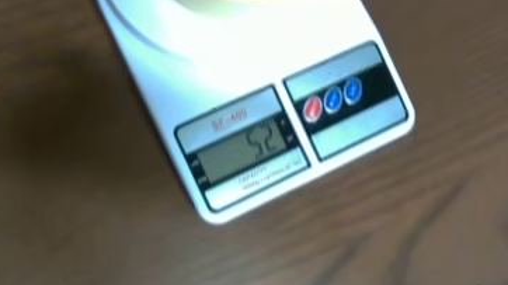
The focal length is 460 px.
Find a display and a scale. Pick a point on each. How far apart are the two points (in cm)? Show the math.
Display: at (251, 146), depth ≈ 27.1 cm
Scale: at (272, 91), depth ≈ 27.4 cm
Gap across the image ≈ 3.6 cm
Depth gap = 27.4 − 27.1 = 0.3 cm
Distance = √(gap across the image² + depth gap²) = √(3.6² + 0.3²) = 3.6 cm
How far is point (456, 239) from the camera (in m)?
0.29
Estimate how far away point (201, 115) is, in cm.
26.8
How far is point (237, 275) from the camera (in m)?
0.28
